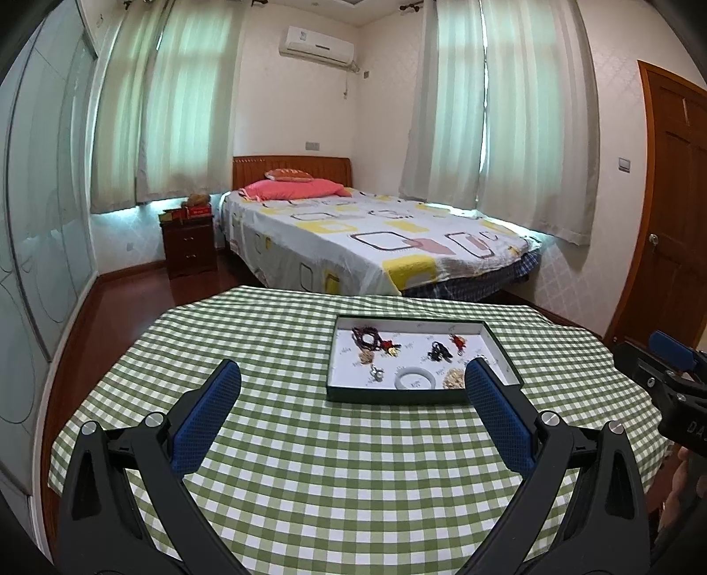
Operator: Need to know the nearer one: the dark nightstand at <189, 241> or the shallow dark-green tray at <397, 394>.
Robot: the shallow dark-green tray
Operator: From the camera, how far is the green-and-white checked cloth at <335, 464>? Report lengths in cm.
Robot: about 28.9 centimeters
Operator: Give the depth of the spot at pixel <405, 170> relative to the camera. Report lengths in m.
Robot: about 2.306 meters
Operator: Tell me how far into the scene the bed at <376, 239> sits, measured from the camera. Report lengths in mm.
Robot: about 1013 millimeters
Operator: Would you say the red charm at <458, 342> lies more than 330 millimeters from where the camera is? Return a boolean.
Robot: true
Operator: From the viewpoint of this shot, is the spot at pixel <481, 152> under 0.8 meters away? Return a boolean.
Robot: false
